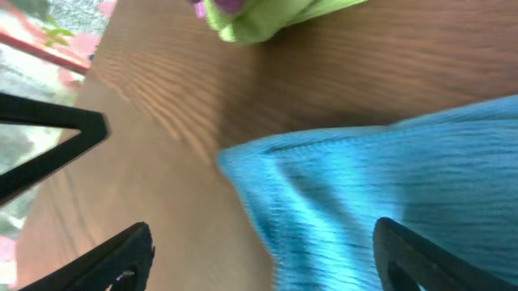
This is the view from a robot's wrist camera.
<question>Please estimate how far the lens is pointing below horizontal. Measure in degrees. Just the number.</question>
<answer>49</answer>
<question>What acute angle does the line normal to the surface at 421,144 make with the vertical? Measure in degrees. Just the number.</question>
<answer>10</answer>
